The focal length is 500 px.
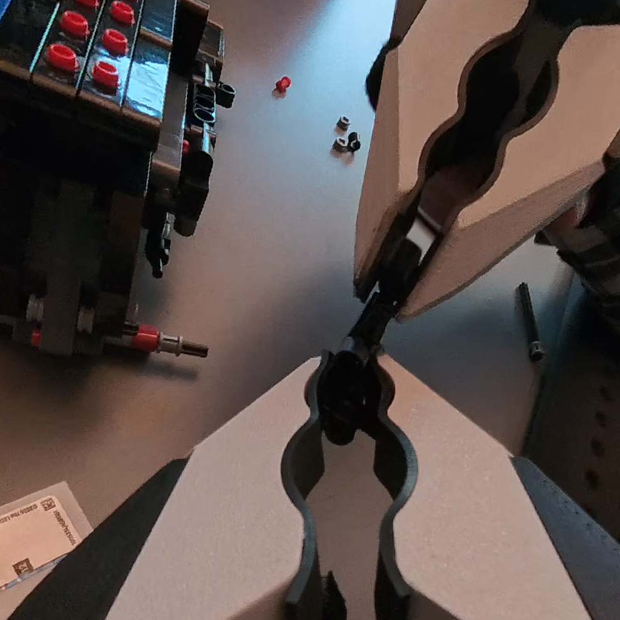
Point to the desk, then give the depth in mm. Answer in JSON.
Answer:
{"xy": [270, 215], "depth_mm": 265}

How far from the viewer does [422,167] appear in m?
0.13

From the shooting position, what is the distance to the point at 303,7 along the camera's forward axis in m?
0.42

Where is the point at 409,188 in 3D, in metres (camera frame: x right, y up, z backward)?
(0.024, 0.027, -0.127)

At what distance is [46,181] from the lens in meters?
0.14

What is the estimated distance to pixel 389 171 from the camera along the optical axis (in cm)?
13.2

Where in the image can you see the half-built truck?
[63, 124]

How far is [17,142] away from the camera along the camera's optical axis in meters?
0.14

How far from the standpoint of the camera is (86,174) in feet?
0.48

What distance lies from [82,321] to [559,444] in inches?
8.22

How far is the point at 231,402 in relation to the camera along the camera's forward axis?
0.19 meters

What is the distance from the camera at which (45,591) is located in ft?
0.22

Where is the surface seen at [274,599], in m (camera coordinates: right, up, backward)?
(-0.005, -0.040, -0.063)
